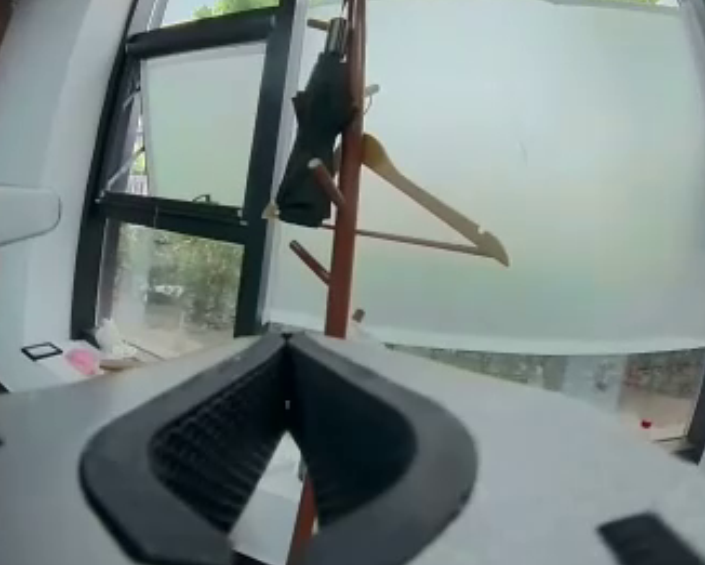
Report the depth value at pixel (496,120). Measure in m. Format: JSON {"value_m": 0.96}
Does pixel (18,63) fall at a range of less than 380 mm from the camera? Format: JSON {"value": false}
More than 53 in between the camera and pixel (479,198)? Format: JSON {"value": false}
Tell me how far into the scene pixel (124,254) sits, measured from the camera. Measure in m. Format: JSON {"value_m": 1.35}
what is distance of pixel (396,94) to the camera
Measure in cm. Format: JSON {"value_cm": 99}
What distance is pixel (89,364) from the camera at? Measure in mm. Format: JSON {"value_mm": 1122}
